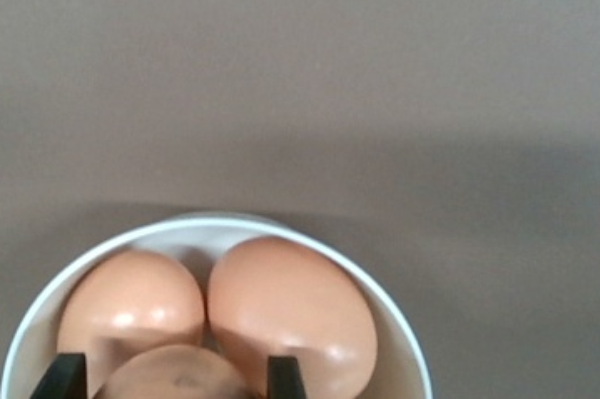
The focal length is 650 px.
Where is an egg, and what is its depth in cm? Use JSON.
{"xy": [281, 299], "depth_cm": 16.2}
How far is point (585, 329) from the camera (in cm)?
21.5
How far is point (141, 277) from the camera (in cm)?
16.8
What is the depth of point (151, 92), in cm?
20.3
